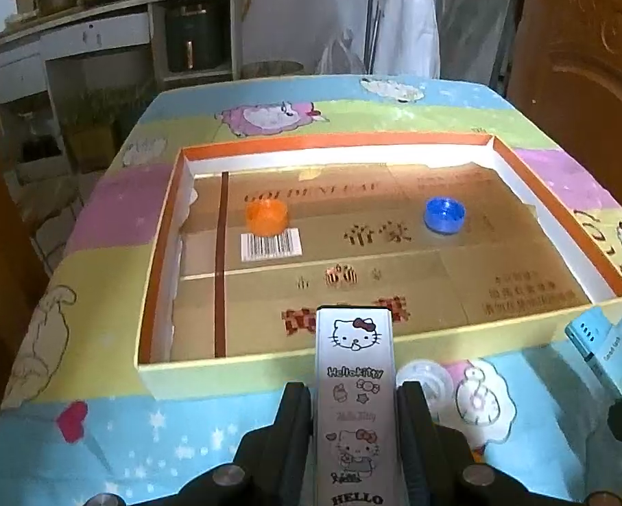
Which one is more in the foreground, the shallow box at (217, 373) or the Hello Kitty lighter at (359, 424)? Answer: The Hello Kitty lighter
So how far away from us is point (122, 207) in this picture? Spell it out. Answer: Thirty-four centimetres
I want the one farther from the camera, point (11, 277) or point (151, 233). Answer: Point (151, 233)
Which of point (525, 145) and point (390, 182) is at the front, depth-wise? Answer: Point (390, 182)
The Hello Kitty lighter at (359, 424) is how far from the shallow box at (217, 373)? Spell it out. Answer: Ten centimetres
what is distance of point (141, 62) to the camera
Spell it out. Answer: One hundred sixty-five centimetres
